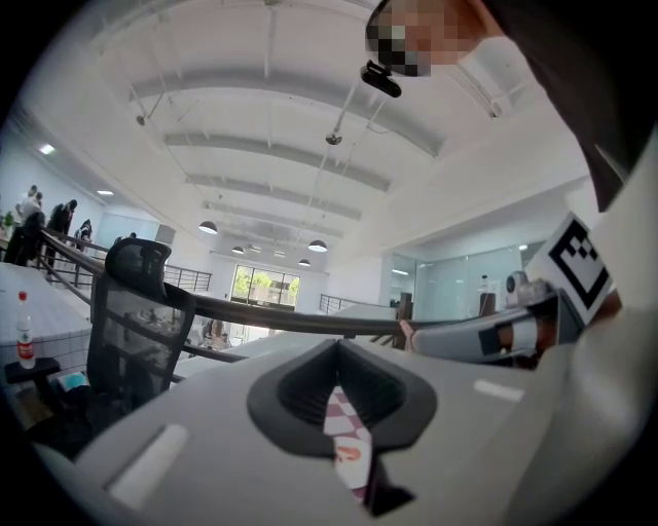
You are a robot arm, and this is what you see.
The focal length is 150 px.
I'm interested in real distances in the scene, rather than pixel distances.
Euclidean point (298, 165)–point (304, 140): 0.7 m.
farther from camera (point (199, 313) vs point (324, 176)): Point (324, 176).
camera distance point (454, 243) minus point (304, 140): 0.8 m.
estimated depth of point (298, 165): 3.1 m.
